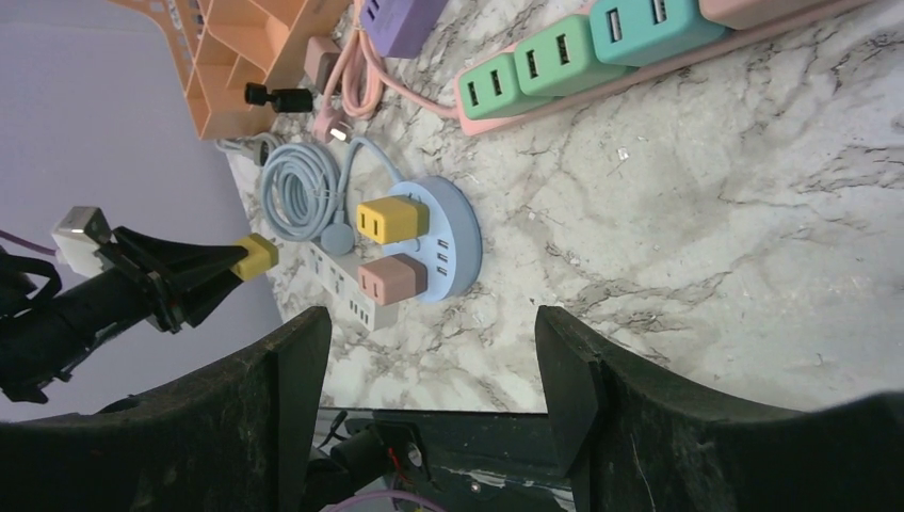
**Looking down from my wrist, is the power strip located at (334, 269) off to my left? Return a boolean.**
true

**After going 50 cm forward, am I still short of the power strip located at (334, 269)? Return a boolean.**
false

